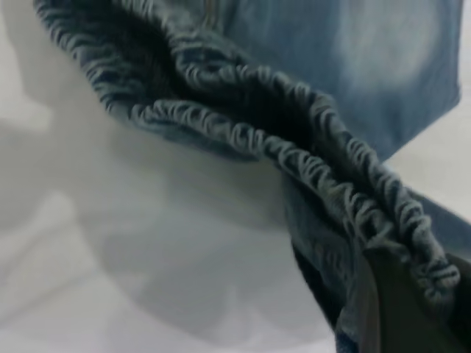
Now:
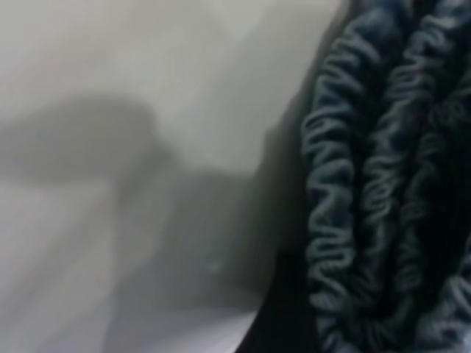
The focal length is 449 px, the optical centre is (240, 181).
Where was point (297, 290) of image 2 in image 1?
on the gripper
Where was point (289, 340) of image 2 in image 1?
on the gripper
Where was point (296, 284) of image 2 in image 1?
on the gripper
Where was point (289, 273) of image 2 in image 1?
on the gripper
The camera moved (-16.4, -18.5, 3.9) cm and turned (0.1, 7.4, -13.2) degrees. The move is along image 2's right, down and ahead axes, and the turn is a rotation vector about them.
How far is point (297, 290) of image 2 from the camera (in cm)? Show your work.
Match in image 1: it moves with the camera, so can't triangulate
Estimated depth ≈ 10.1 cm
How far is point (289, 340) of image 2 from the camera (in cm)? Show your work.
Match in image 1: it moves with the camera, so can't triangulate
Estimated depth ≈ 8.3 cm
